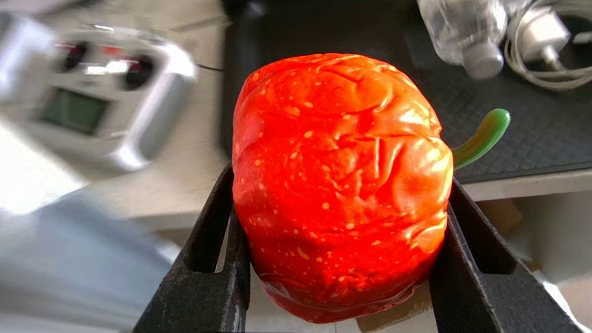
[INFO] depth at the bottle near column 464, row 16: 33 cm.
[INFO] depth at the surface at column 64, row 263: 24 cm.
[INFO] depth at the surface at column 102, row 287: 28 cm.
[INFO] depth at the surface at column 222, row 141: 40 cm.
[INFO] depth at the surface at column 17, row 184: 20 cm.
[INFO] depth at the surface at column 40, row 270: 23 cm.
